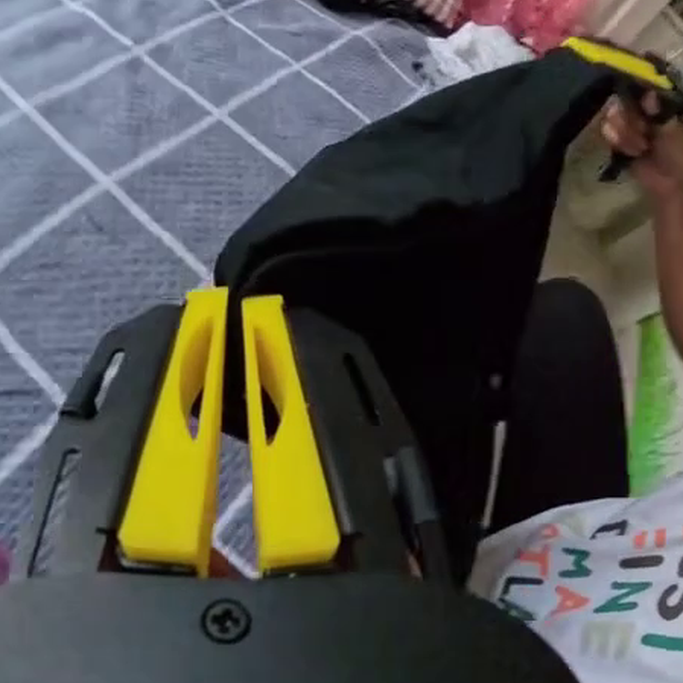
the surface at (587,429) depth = 496 millimeters
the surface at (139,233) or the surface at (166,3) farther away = the surface at (166,3)
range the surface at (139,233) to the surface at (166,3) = 427 millimeters
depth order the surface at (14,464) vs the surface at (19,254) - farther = the surface at (19,254)
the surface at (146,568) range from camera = 60 millimeters
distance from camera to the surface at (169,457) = 73 millimeters
